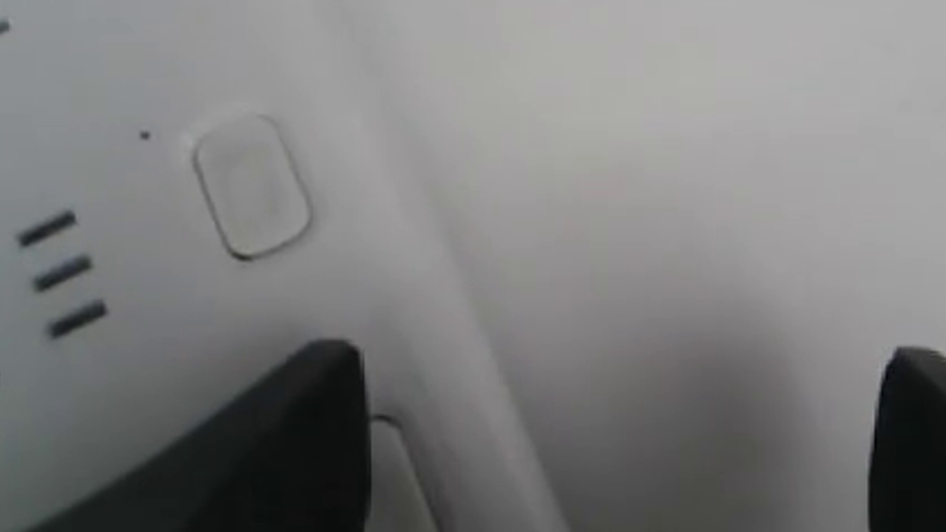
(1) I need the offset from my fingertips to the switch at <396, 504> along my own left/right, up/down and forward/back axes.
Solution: Left 26 mm / down 7 mm / forward 7 mm.
